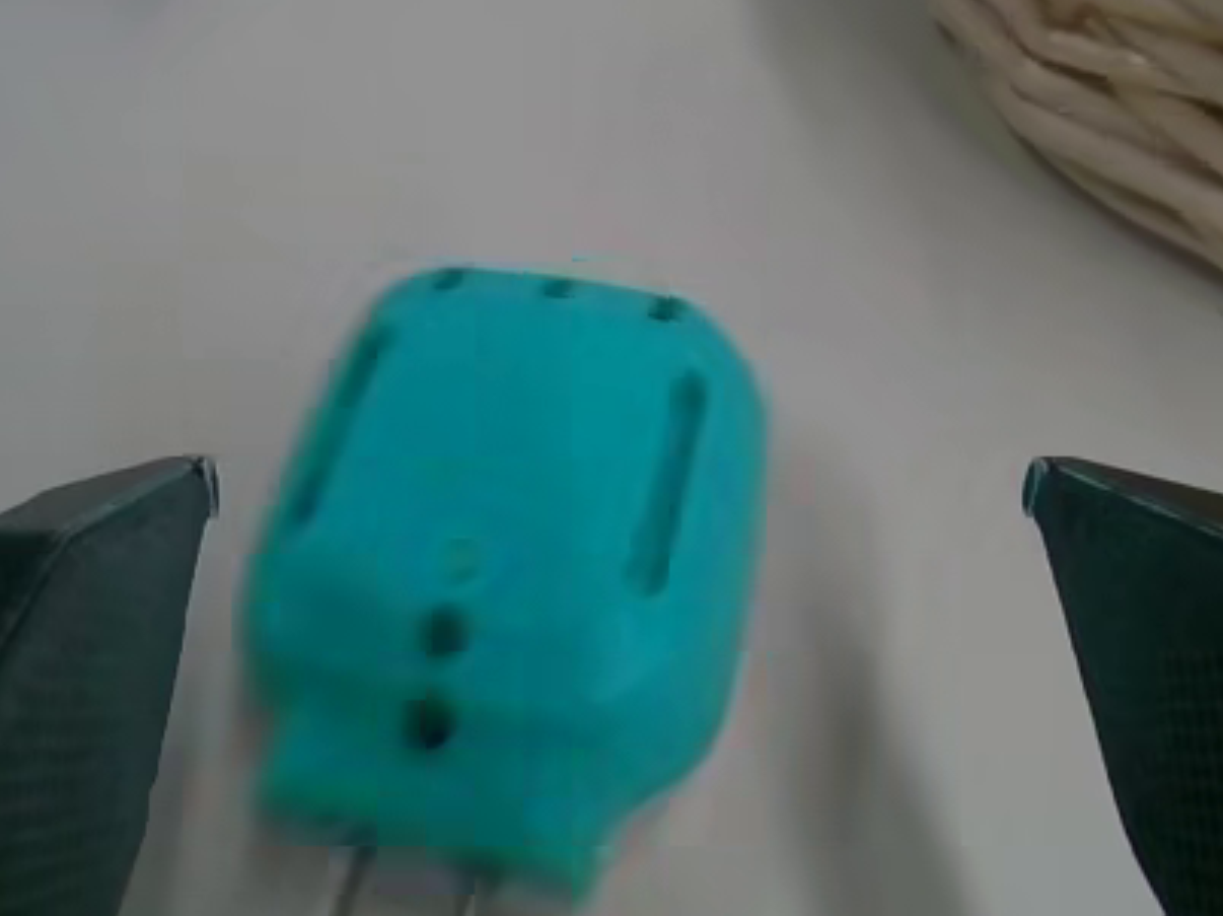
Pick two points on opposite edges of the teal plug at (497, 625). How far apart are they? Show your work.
Real size: about 6.6 cm
Endpoints: (479, 902), (520, 276)
Apparent size = sqrt((520 - 479)^2 + (902 - 276)^2) = 627 px
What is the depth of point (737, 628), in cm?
11.8
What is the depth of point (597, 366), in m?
0.13
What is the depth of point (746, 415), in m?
0.13
